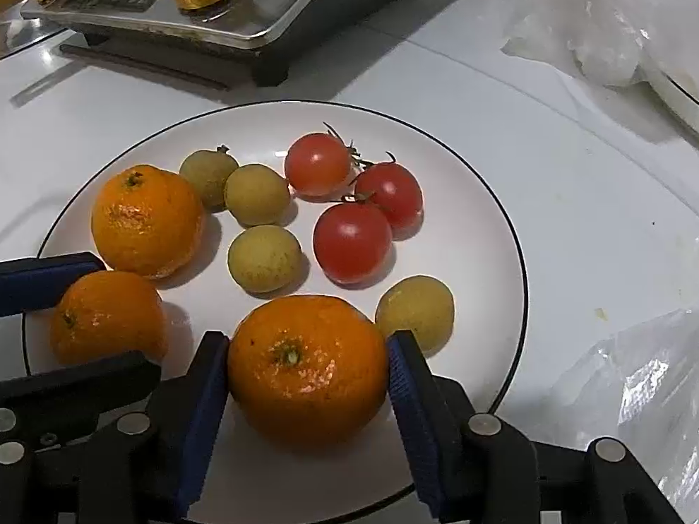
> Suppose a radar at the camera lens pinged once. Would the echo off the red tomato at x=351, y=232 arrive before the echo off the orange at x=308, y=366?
no
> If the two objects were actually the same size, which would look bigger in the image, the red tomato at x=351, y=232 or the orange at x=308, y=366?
the orange
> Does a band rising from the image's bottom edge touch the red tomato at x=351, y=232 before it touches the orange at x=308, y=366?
no
